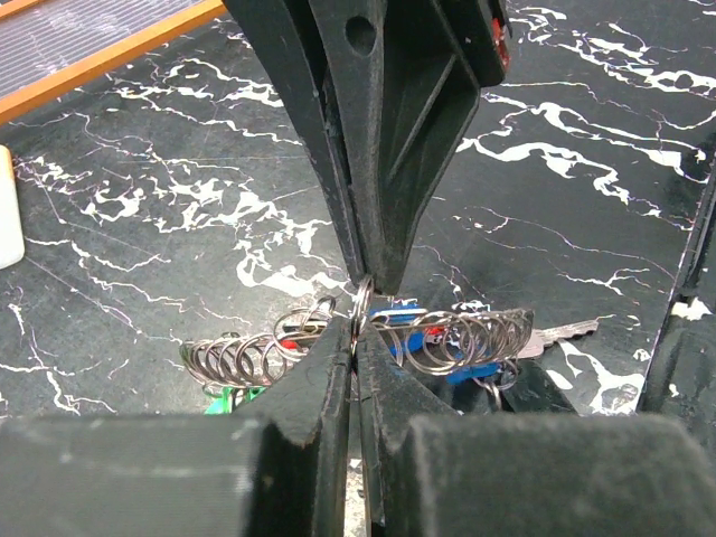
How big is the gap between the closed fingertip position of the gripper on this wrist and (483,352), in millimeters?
63

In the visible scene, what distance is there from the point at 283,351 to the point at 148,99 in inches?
12.53

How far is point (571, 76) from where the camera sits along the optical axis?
13.38 inches

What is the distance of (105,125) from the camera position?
378 mm

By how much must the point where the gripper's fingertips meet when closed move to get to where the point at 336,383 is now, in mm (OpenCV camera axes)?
(-3, 3, -55)

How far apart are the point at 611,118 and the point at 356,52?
0.253m

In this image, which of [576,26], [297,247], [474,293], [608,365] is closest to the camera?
[608,365]

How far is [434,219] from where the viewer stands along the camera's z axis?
284 millimetres

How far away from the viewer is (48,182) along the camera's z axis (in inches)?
13.71

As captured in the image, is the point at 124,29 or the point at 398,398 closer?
the point at 398,398

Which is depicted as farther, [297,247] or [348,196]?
[297,247]

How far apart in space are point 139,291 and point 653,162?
1.033ft

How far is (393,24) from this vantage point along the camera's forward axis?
0.140 metres

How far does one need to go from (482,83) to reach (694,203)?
0.585 ft

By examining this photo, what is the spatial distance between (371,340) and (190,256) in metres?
0.202

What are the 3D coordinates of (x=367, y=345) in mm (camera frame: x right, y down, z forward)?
(2, 19, 118)

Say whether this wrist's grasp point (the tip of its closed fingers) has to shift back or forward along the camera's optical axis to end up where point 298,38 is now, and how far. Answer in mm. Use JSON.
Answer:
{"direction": "back", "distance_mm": 19}

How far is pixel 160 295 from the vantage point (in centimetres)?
27.8

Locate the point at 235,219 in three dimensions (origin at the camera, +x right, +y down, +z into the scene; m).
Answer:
(-0.077, -0.030, 0.304)

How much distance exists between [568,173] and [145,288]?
0.261 m

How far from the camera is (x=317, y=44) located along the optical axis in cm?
13.5

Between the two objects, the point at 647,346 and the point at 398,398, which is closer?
the point at 398,398

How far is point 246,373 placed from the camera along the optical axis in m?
0.168

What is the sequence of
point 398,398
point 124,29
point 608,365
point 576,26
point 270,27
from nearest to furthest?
1. point 398,398
2. point 270,27
3. point 608,365
4. point 576,26
5. point 124,29

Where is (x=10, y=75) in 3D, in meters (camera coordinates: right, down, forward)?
(-0.297, -0.165, 0.412)

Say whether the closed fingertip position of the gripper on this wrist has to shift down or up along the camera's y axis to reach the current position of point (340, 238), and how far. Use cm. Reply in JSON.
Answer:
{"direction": "up", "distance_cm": 2.9}

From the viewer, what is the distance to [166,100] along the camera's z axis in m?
0.386
